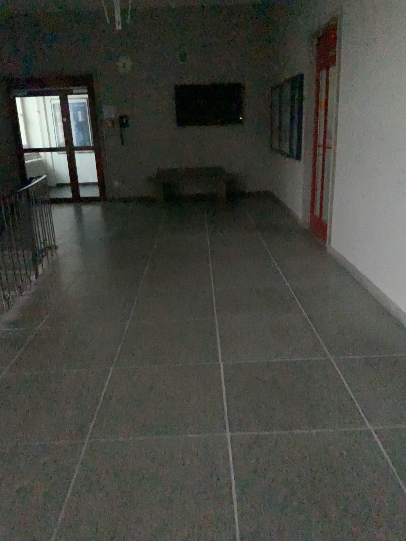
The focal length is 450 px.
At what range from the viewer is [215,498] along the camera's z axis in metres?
1.81

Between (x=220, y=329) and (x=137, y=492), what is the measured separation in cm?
154

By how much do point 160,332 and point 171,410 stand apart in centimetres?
95

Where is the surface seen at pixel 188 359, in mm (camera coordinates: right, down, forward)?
(-89, 608, 2893)

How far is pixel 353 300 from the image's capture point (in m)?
3.67

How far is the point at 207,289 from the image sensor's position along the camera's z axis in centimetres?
405

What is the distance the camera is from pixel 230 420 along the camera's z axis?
2285mm

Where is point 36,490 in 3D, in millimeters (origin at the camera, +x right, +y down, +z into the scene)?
(-697, 947, 1891)

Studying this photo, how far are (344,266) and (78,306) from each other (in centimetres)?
256

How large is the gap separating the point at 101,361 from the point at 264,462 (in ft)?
4.36

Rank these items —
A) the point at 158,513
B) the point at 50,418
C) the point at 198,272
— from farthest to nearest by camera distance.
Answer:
the point at 198,272
the point at 50,418
the point at 158,513

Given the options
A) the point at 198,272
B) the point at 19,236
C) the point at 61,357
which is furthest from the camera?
the point at 198,272

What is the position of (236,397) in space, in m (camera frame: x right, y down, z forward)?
(0.19, 0.73, 2.47)

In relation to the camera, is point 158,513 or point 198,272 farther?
point 198,272

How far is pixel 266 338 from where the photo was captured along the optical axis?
312cm

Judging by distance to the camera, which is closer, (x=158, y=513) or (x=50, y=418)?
(x=158, y=513)

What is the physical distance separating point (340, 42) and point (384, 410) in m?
3.71

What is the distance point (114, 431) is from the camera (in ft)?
7.37

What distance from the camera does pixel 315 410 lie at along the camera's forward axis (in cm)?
233

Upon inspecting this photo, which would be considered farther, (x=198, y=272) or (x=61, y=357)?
(x=198, y=272)

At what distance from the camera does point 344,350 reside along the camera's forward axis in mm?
2898

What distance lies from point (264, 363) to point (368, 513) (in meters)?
1.16

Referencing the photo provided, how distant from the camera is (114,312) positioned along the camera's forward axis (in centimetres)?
366
